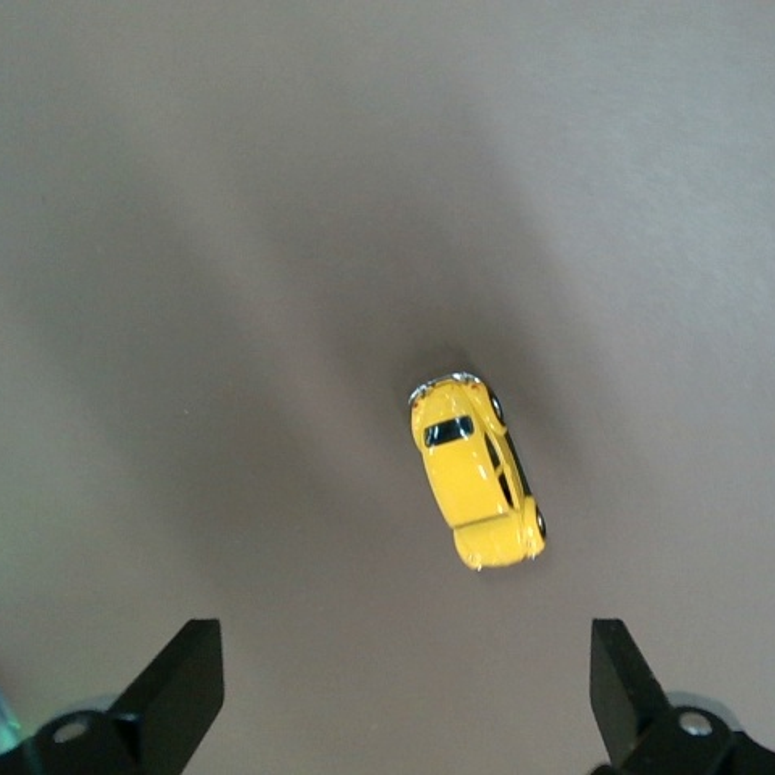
Longest side of the yellow beetle car — how long in cm?
Approximately 10.6 cm.
